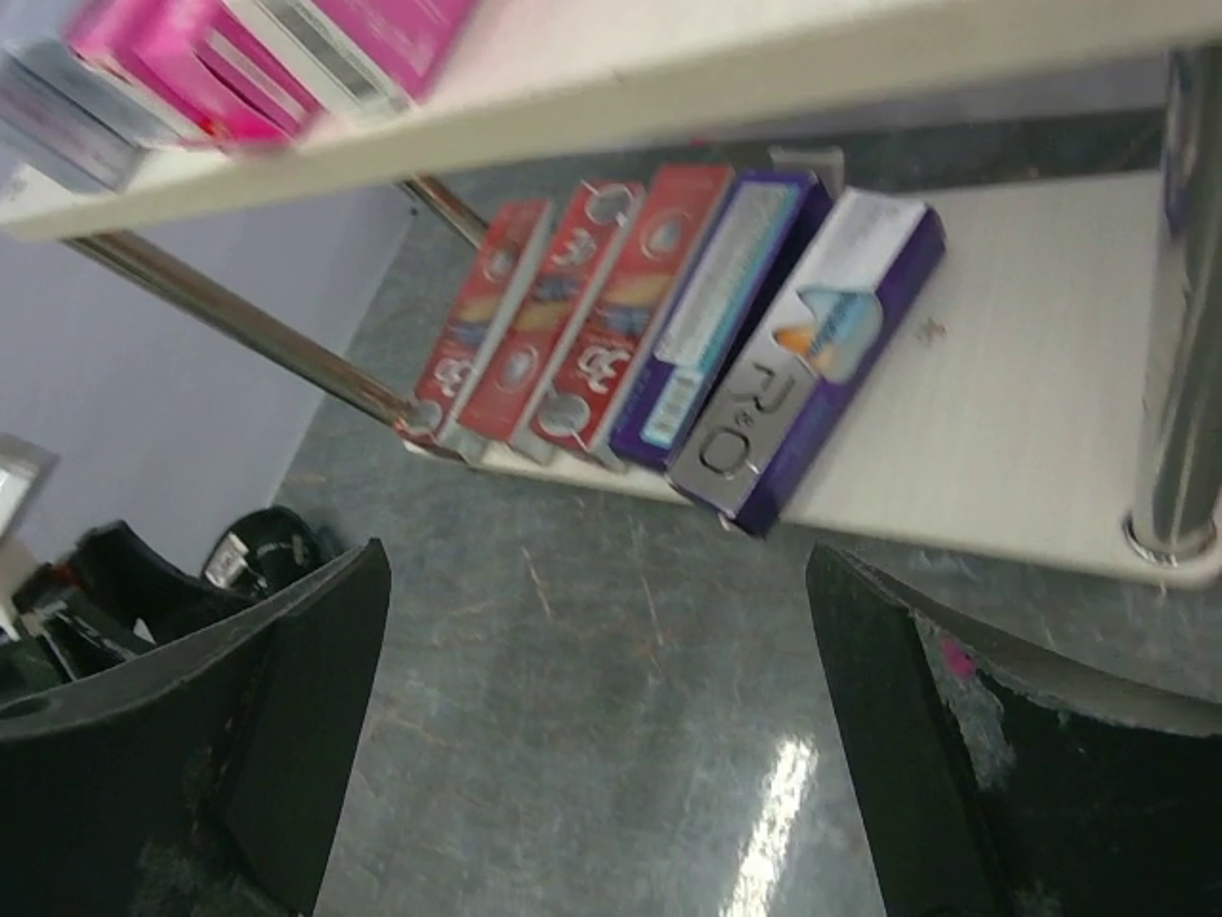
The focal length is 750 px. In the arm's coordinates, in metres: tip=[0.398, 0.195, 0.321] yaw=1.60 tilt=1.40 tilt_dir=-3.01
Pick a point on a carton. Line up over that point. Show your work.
Carton: pixel (812, 352)
Going straight down, the gripper lands at: (905, 751)
Offset right in the image ≈ 0.010 m, ignoring height (the point only appears left of the landing spot because of the viewpoint)
Offset up in the image ≈ 0.174 m
Image right, in the arm's axes = (cos(yaw), sin(yaw)) = (cos(1.60), sin(1.60)) = (-0.029, 1.000)
Image up, in the arm's axes = (-sin(yaw), cos(yaw)) = (-1.000, -0.029)
Move = offset right * image right + offset up * image up = 0.010 * (-0.029, 1.000) + 0.174 * (-1.000, -0.029) = (-0.174, 0.005) m
Target = tip + move = (0.398, 0.195) + (-0.174, 0.005) = (0.224, 0.200) m
Length of the move = sqrt((-0.174)^2 + 0.005^2) = 0.174 m
Already lined up (within 0.02 m)? 0.174 >= 0.02, so no
